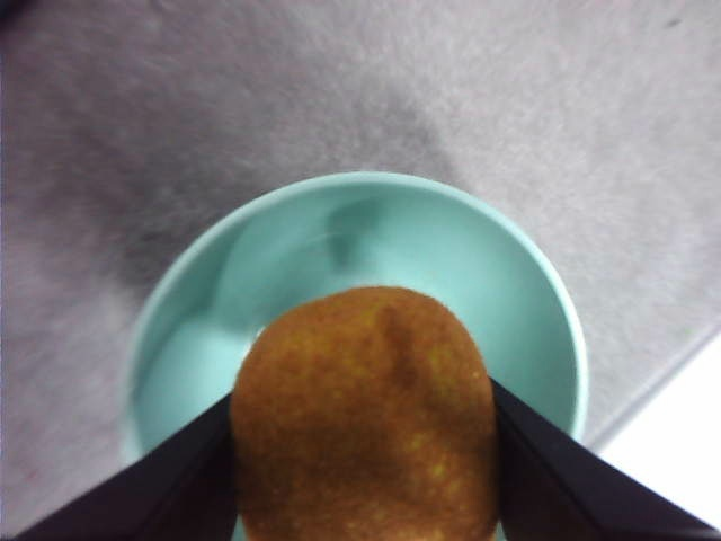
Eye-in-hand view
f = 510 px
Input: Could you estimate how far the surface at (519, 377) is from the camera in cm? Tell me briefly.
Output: Close to 16 centimeters.
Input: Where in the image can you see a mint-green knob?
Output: I'd need a view that shows the mint-green knob, and this one doesn't.
